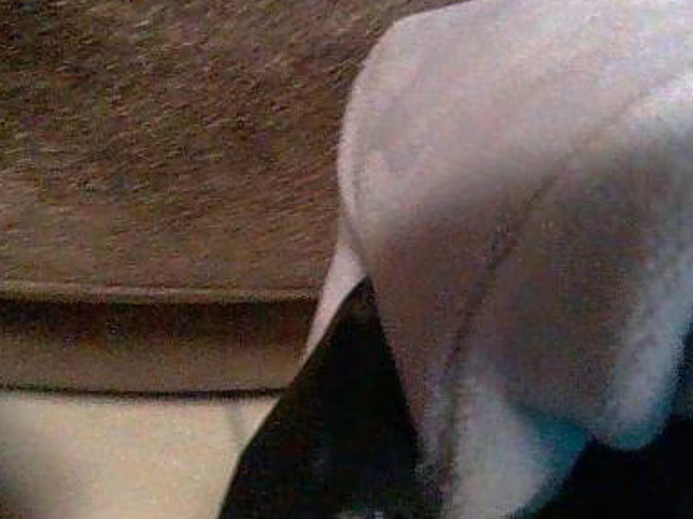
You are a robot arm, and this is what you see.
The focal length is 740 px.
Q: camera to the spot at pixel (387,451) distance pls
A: 6.1 cm
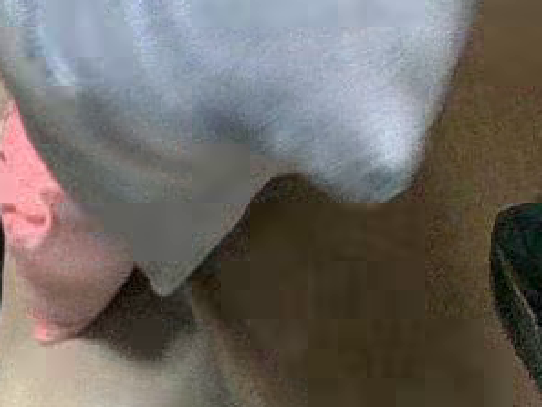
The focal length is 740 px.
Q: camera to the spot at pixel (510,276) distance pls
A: 10.4 cm
